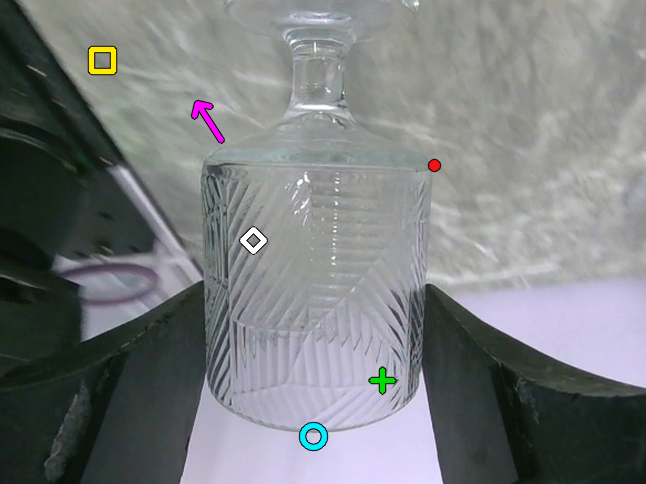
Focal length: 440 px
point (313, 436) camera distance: 16.5 inches.
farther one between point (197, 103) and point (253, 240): Point (197, 103).
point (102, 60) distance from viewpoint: 7.8 inches.
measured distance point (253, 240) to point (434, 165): 7.7 inches.
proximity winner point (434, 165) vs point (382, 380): Point (382, 380).
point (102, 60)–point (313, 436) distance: 14.2 inches.
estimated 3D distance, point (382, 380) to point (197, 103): 6.8 inches.
